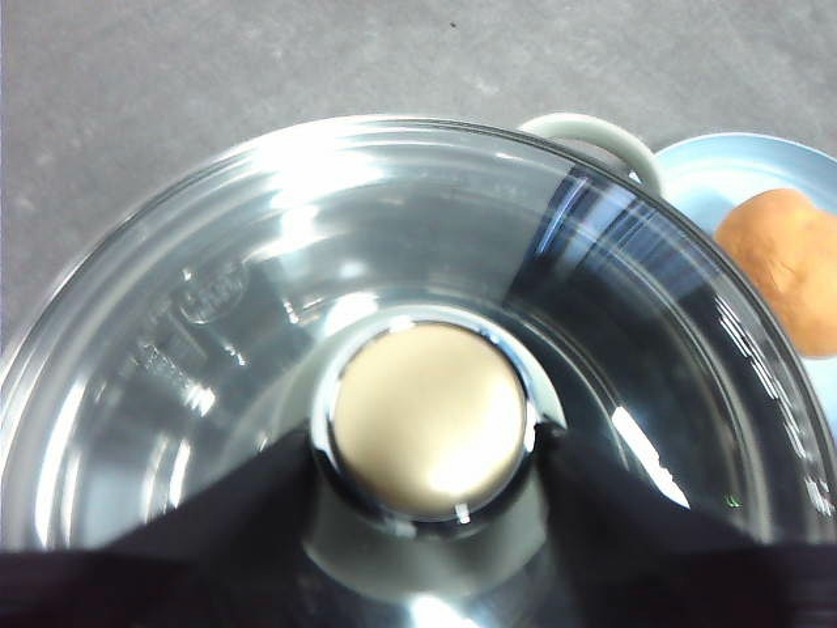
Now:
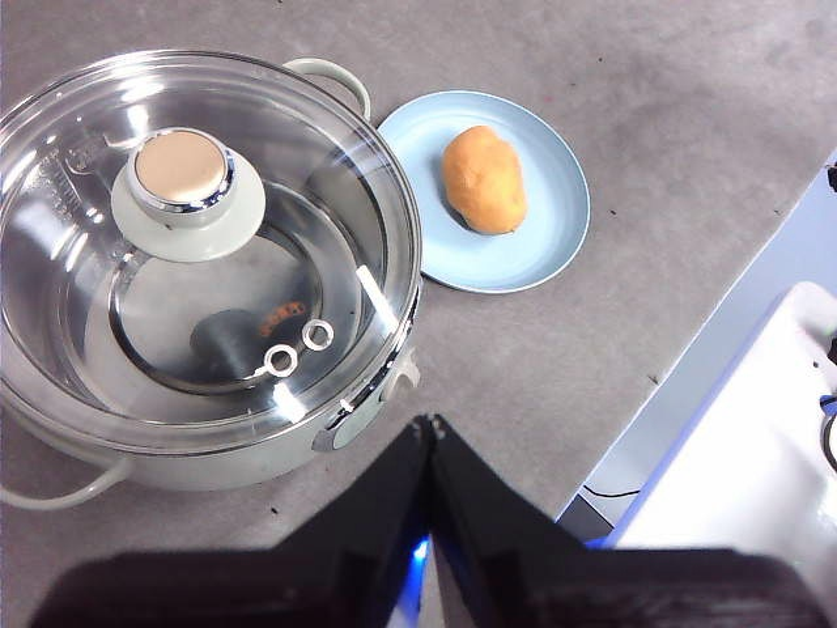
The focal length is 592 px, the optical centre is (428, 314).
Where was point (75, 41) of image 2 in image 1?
[195, 97]
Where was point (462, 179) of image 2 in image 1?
[765, 278]
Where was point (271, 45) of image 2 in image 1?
[446, 87]
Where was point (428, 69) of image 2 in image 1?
[661, 103]
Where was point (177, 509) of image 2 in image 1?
out of view
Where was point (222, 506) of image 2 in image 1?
out of view
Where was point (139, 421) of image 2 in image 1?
out of view
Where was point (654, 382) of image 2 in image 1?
out of view
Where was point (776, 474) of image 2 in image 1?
out of view
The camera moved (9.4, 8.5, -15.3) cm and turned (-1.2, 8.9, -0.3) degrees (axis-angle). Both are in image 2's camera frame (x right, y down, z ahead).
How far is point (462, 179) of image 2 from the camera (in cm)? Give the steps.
Match in image 1: (765, 278)
Lens distortion: small
Without the rotation = (765, 278) rotated by (1.2, -8.9, 0.3) degrees = (653, 270)
Shift in x = 653 - 462 = 191 px
Pixels from centre = 653 - 428 = 225 px
Depth = (focal length · move right - pixels from centre · move ahead) / shift = (592 · 9.4 - 225 · (-15.3)) / 191 = (5564.8 - (-3442.5)) / 191 = 9007.3 / 191 = 47.2 cm
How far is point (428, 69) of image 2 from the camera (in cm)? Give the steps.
Match in image 1: (661, 103)
Lens distortion: small
Without the rotation = (661, 103) rotated by (1.2, -8.9, 0.3) degrees = (563, 100)
Shift in x = 563 - 428 = 135 px
Pixels from centre = 563 - 428 = 135 px
Depth = (focal length · move right - pixels from centre · move ahead) / shift = (592 · 9.4 - 135 · (-15.3)) / 135 = (5564.8 - (-2065.5)) / 135 = 7630.3 / 135 = 56.5 cm
